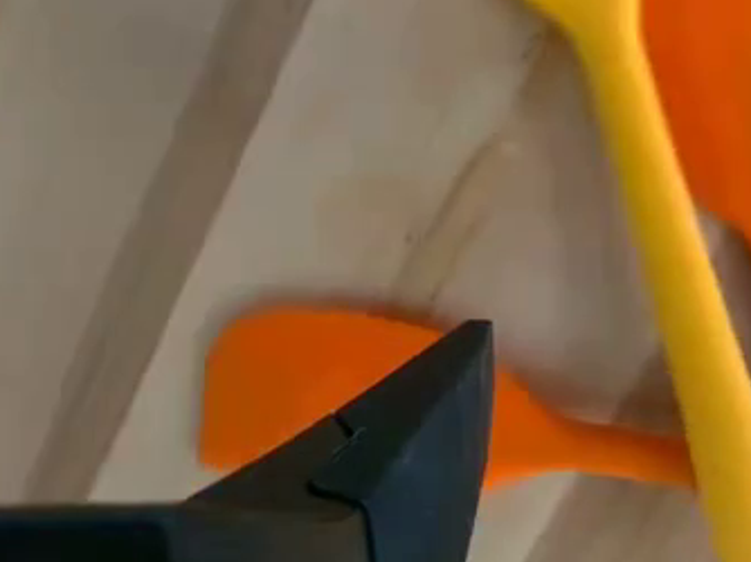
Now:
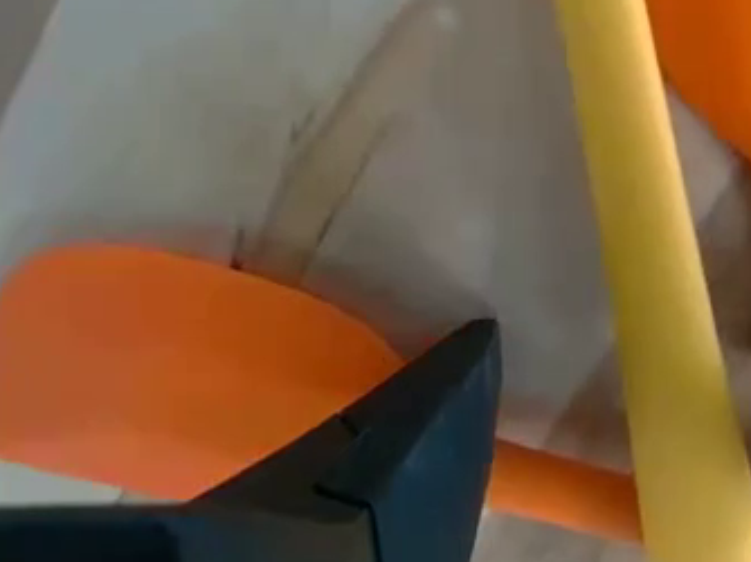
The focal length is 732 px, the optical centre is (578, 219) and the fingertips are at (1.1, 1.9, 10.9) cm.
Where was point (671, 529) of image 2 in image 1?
[715, 477]
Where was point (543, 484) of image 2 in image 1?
[612, 449]
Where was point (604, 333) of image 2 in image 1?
[649, 340]
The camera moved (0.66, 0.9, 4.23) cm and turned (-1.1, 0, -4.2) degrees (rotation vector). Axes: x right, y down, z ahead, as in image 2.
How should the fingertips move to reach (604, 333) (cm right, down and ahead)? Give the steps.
Same point in image 1: (649, 340)
Lens distortion: too large to triangulate
Estimated depth ≈ 11.0 cm
Right of the camera = (x − centre x) × depth ÷ focal length = (604 − 578) × 11.0 ÷ 732 = 0.4 cm
Down from the camera = (y − centre y) × depth ÷ focal length = (333 − 219) × 11.0 ÷ 732 = 1.7 cm
Offset = (right, down, depth) − fingertips = (0.4, 1.7, 11.0) − (1.1, 1.9, 10.9) = (-0.7, -0.2, 0.1) cm
Is that point where the fingertips would close? yes
